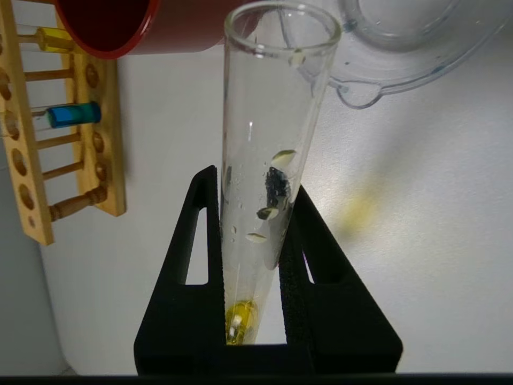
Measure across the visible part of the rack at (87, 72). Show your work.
True span ≈ 9.4 cm
Edges: (1, 124), (118, 99)
Apparent span = sqrt((118 - 1)^2 + (124 - 99)^2) = 120 px
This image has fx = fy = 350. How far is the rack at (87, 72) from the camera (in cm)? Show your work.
Depth = focal length * true span / apparent span = 350 * 9.4 / 120 = 27.4 cm
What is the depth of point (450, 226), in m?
0.175
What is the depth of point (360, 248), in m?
0.210
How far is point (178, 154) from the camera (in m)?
0.281
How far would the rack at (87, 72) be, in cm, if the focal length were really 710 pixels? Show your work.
Depth = focal length * true span / apparent span = 710 * 9.4 / 120 = 55.6 cm
